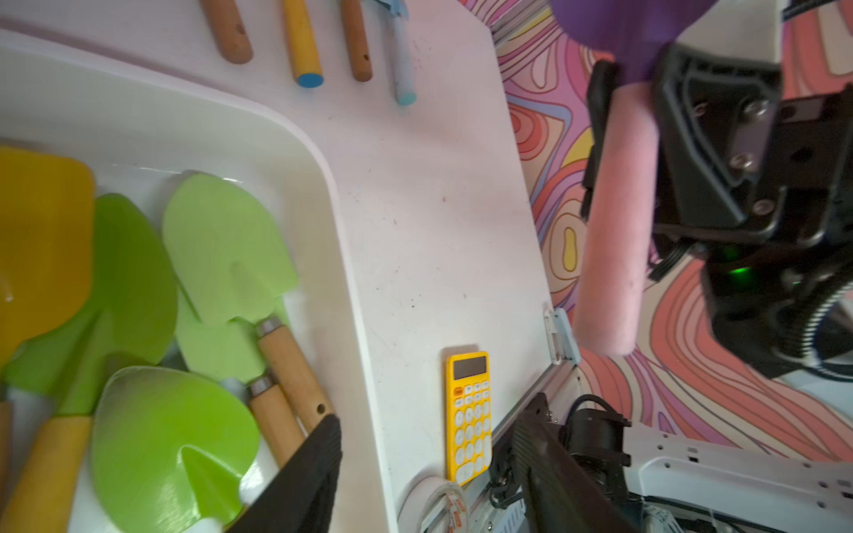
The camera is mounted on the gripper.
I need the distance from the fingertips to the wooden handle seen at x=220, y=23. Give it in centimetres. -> 31.1
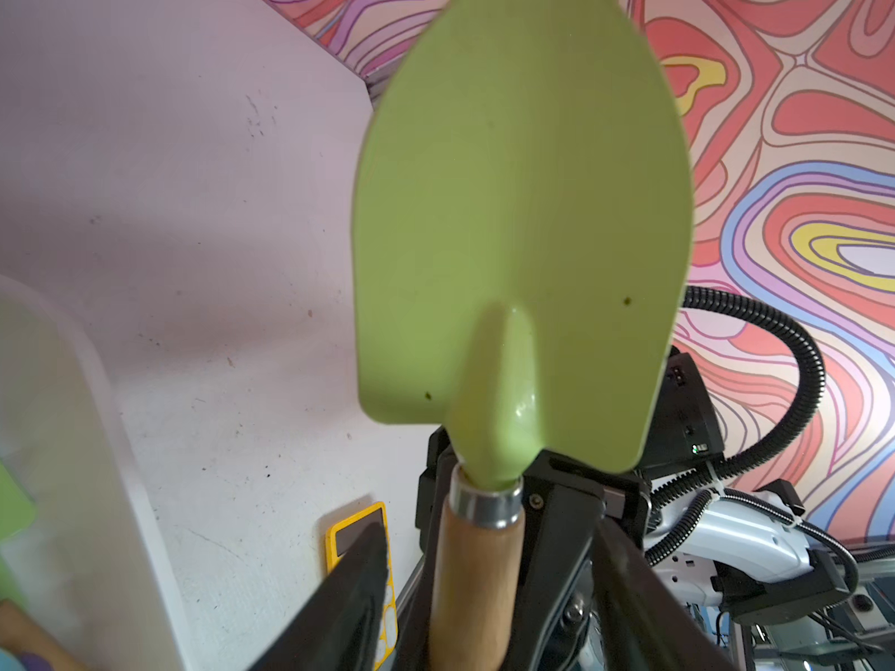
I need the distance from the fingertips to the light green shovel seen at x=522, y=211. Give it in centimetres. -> 7.8
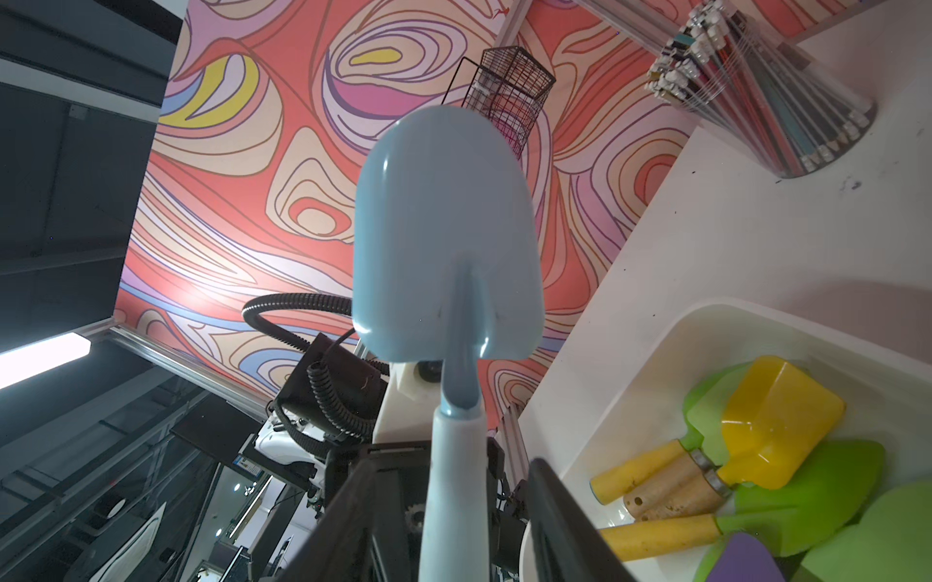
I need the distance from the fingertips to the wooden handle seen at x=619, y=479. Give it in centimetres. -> 32.4
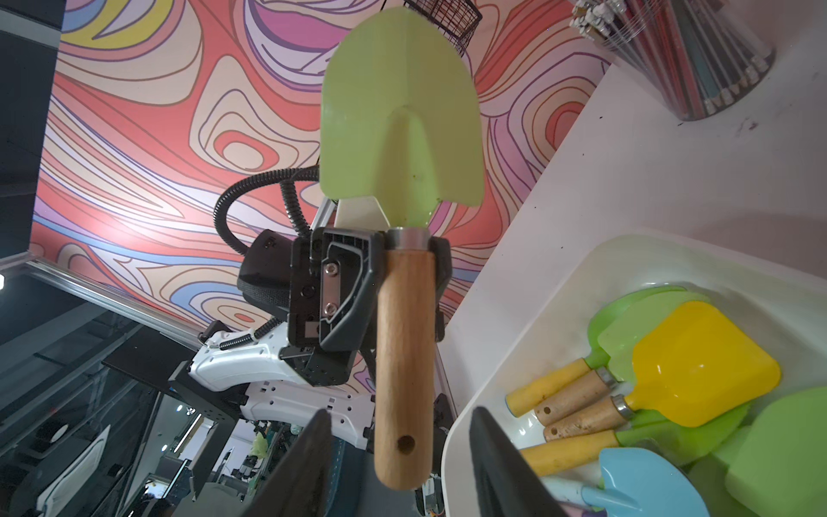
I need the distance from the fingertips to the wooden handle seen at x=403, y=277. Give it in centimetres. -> 4.7
